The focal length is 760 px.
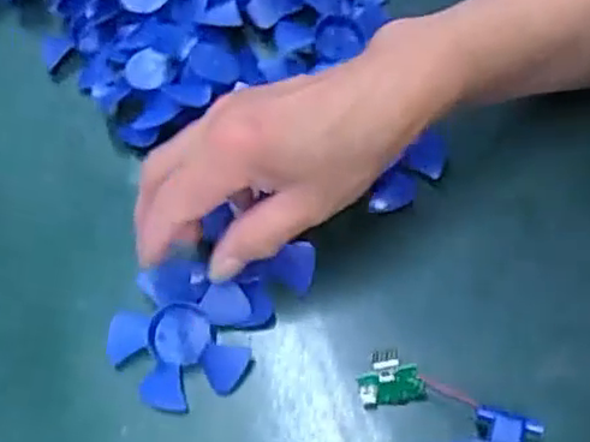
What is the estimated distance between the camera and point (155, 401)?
1.262 feet

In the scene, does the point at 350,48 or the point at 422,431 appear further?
the point at 350,48

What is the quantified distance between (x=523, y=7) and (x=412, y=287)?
154 mm

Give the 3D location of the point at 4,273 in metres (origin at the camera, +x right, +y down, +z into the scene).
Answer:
(-0.157, 0.028, 0.418)

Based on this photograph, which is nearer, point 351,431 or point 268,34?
point 351,431

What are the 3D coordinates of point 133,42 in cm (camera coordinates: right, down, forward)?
(-9.5, -10.6, 45.6)

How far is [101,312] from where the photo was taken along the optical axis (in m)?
0.41

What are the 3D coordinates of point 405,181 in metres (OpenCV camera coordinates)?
(0.059, -0.021, 0.406)

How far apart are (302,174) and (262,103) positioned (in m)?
0.04

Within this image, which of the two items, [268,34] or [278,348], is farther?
[268,34]

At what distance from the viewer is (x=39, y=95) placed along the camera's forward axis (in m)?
0.47

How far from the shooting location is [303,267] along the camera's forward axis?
0.40 meters

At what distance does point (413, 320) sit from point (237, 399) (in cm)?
10.1

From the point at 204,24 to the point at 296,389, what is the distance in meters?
0.22

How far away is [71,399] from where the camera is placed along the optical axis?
38.3 cm

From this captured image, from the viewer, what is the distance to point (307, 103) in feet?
1.09

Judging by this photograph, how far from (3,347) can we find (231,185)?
6.24 inches

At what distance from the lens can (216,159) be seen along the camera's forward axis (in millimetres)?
327

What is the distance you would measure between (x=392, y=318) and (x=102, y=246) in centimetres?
16.4

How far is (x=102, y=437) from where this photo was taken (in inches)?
14.74

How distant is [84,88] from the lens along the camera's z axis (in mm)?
465
